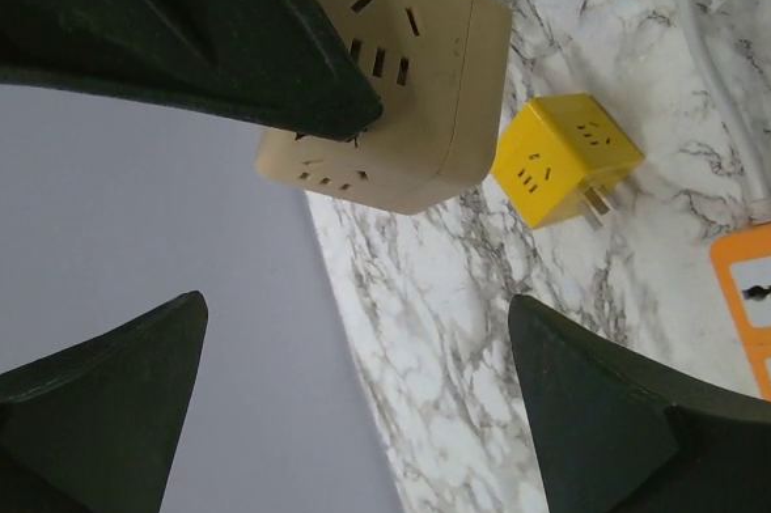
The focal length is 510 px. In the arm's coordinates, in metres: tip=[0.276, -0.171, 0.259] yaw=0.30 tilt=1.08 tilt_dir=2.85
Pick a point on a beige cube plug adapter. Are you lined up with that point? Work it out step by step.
Beige cube plug adapter: pixel (426, 34)
Spot straight below the gripper: (746, 192)
Error right in the picture: about 0.006 m (measured parallel to the ground, though from here the point appears left of the landing spot)
Error up in the picture: about 0.074 m
Picture right, in the arm's axes = (cos(yaw), sin(yaw)) = (cos(0.30), sin(0.30)) = (0.955, 0.296)
Picture up, in the arm's axes = (-sin(yaw), cos(yaw)) = (-0.296, 0.955)
Move = error right * picture right + error up * picture up = 0.006 * (0.955, 0.296) + 0.074 * (-0.296, 0.955) = (-0.016, 0.072) m
Goal = tip + move = (0.276, -0.171) + (-0.016, 0.072) = (0.260, -0.099) m
Distance to move = sqrt((-0.016)^2 + 0.072^2) = 0.074 m
Lined up (within 0.02 m)? 0.074 >= 0.02, so no
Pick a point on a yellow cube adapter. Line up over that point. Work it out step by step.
Yellow cube adapter: pixel (566, 155)
Spot straight below the gripper: (746, 192)
Error right in the picture: about -0.071 m
Error up in the picture: about 0.015 m
Picture right, in the arm's axes = (cos(yaw), sin(yaw)) = (cos(0.30), sin(0.30)) = (0.955, 0.296)
Picture up, in the arm's axes = (-sin(yaw), cos(yaw)) = (-0.296, 0.955)
Move = error right * picture right + error up * picture up = -0.071 * (0.955, 0.296) + 0.015 * (-0.296, 0.955) = (-0.072, -0.007) m
Goal = tip + move = (0.276, -0.171) + (-0.072, -0.007) = (0.204, -0.178) m
Distance to move = sqrt((-0.072)^2 + (-0.007)^2) = 0.072 m
Lined up already (within 0.02 m)? 0.072 >= 0.02, so no
